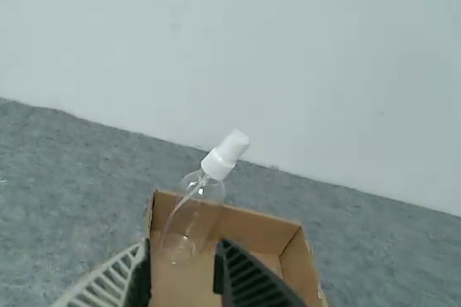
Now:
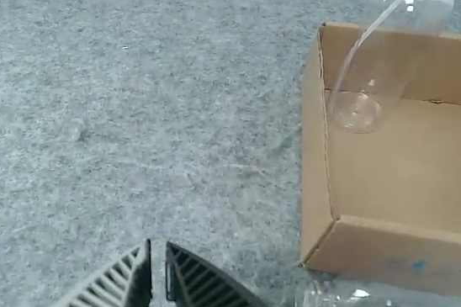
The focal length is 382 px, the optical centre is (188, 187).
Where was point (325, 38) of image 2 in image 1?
[157, 199]
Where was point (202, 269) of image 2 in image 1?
on the gripper
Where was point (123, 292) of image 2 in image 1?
on the gripper
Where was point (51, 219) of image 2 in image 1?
out of view
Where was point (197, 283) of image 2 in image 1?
on the gripper
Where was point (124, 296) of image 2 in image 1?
on the gripper
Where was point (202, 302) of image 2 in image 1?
on the gripper
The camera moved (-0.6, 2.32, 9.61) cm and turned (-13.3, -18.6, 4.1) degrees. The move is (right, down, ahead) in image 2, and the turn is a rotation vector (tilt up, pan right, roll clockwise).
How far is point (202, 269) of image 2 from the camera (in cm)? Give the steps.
In image 1: it moves with the camera, so can't triangulate
Estimated depth ~ 11.5 cm
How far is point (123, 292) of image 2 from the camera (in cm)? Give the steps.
In image 1: it moves with the camera, so can't triangulate
Estimated depth ~ 10.0 cm
